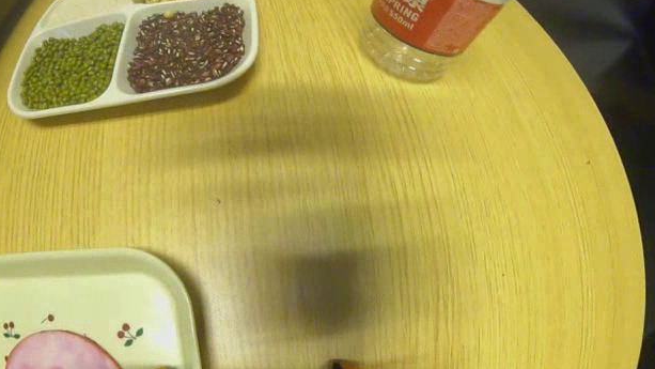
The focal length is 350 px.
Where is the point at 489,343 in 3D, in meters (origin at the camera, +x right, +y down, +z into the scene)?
(0.091, 0.087, 0.148)

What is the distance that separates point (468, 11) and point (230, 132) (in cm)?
13.5

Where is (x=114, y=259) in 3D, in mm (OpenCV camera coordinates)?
(-88, 34, 120)

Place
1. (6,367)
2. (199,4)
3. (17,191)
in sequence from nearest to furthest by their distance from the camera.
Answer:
(6,367)
(17,191)
(199,4)

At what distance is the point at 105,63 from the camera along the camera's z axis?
5.96 inches

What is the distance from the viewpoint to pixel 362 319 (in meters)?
0.14

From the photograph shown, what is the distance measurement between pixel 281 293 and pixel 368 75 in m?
0.14

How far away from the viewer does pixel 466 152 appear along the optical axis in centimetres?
18.4

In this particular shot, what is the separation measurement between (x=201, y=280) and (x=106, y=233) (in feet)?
0.17

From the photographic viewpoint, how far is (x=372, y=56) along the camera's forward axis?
19.0 centimetres

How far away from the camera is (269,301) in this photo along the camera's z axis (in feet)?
0.45

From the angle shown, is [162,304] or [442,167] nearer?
[162,304]

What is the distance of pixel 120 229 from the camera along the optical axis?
13.4cm

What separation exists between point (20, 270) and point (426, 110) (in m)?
0.23

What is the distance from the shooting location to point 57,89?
142 millimetres

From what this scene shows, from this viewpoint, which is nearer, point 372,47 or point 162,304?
point 162,304

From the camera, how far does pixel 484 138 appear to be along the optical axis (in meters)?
0.19

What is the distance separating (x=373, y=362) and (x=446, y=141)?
133mm

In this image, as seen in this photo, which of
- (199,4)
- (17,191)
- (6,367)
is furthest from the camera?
(199,4)

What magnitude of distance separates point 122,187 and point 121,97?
52 millimetres

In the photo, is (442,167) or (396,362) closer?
(396,362)

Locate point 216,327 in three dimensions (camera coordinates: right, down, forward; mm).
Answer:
(-45, 68, 127)

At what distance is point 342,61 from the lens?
190mm
